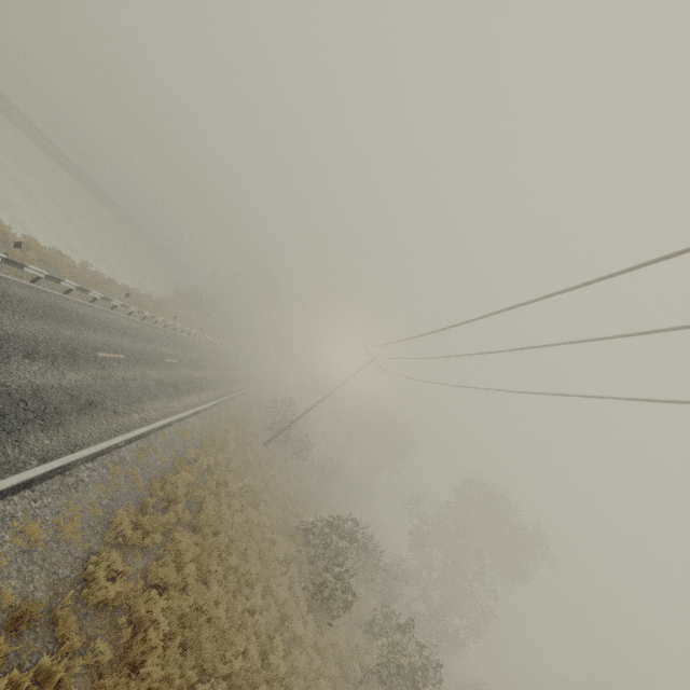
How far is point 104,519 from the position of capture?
855cm

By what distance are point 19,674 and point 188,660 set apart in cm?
361

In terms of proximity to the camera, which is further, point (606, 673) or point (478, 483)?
point (606, 673)

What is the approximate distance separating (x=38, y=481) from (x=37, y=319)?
6.89m

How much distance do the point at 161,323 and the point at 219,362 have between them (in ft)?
32.3

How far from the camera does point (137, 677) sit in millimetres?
6516

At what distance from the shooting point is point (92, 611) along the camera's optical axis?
668cm

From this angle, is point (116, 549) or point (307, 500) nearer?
point (116, 549)

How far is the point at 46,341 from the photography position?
11.4 m

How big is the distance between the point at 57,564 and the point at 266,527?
1097cm

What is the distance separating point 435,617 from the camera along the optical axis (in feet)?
85.7

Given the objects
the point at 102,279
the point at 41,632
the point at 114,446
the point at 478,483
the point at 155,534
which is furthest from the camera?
the point at 478,483

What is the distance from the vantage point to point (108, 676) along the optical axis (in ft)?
20.2

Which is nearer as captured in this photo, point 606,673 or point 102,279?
point 102,279

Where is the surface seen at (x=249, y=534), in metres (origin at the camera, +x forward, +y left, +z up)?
(14.31, 3.96, -7.85)

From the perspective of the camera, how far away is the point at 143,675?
6492 mm

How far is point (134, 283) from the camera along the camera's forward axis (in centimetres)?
3259

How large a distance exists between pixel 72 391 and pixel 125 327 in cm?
977

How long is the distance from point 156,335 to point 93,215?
88.9ft

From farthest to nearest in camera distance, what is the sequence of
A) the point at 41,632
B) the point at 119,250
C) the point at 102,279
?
1. the point at 119,250
2. the point at 102,279
3. the point at 41,632
